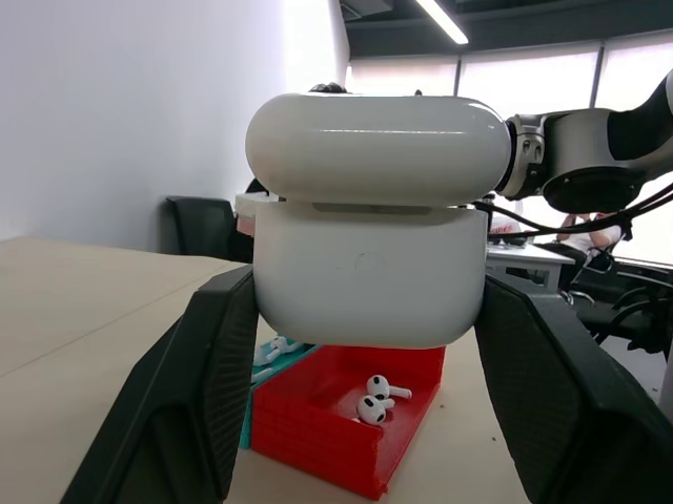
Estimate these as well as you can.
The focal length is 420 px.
1. Distance from the case at (369, 276) to the surface at (334, 238)? In centimetres, please.
1.1cm
2. How far back from the lens is the surface at (451, 243)? In centimetres, please.
8.5cm
3. Tell me how far into the scene the case at (369, 276) sits, measured from the camera. In centimetres, please.
8.6cm
4. What's the spatial distance between the surface at (371, 251) and the surface at (211, 317)? In centimetres, please.
3.4cm
5. Give me the direct distance from the surface at (252, 140) to the surface at (451, 243). In centimetres, please.
4.5cm
6. Depth reading at the surface at (303, 306)? In centimetres, please.
8.7cm
7. What's the spatial distance between the surface at (303, 306) and the surface at (478, 161)? In centimetres, please.
4.5cm
8. Depth to the surface at (371, 251), please. In centimetres, please.
8.6cm
